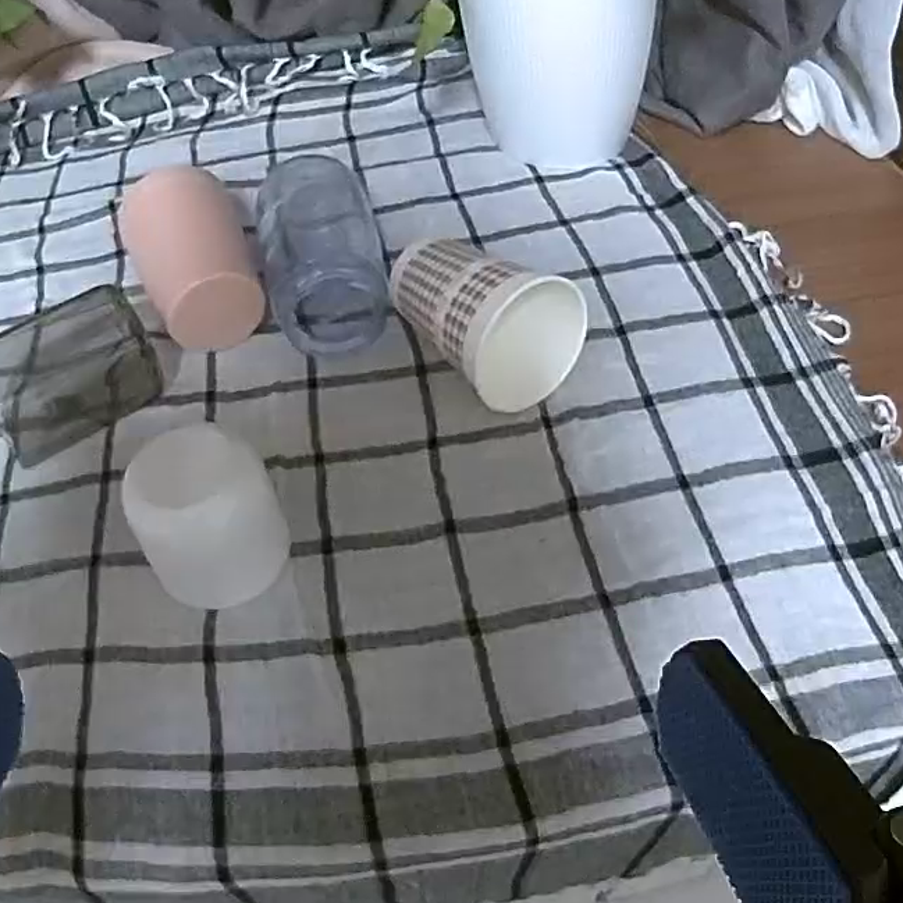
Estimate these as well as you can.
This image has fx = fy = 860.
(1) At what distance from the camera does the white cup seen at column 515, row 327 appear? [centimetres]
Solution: I'd say 39.8 cm.
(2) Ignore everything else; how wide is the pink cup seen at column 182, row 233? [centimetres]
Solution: Somewhere near 6.6 cm.
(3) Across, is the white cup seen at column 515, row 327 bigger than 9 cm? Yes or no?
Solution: no
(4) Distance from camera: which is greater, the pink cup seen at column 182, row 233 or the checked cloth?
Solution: That would be the pink cup.
